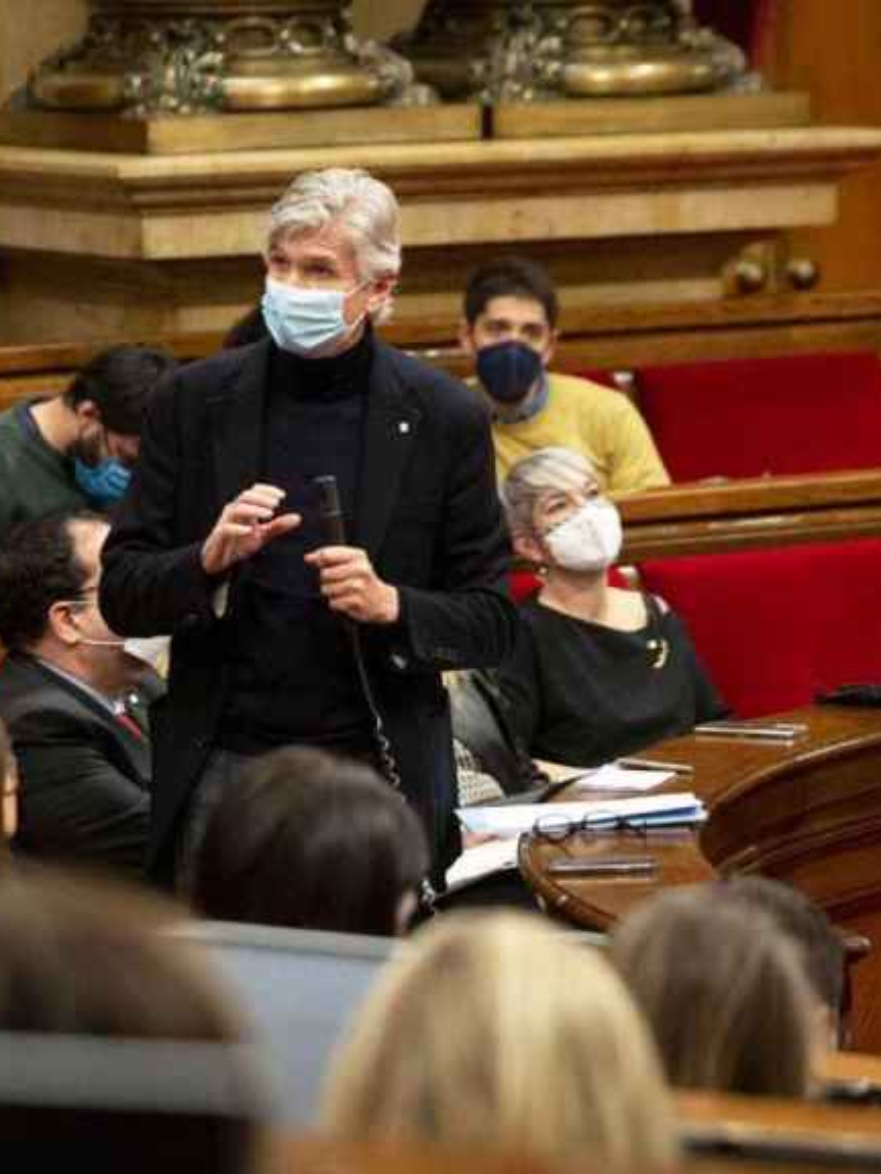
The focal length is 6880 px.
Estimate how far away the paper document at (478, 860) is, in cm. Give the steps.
Opposite edges: (445, 874), (520, 847)
Physical size ≈ 9.6 cm
Size in the image = √((520 − 445)² + (874 − 847)²) = 80 px
Depth = focal length × physical size ÷ size in the image = 6880 × 9.6 ÷ 80 = 825.6 cm
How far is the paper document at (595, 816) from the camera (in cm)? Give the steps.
Opposite edges: (460, 821), (704, 807)
Physical size ≈ 29.8 cm
Size in the image = √((704 − 460)² + (821 − 807)²) = 244 px
Depth = focal length × physical size ÷ size in the image = 6880 × 29.8 ÷ 244 = 840.3 cm
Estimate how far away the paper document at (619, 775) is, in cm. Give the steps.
Opposite edges: (576, 777), (678, 777)
Physical size ≈ 13.1 cm
Size in the image = 678 − 576 = 102 px
Depth = focal length × physical size ÷ size in the image = 6880 × 13.1 ÷ 102 = 883.6 cm
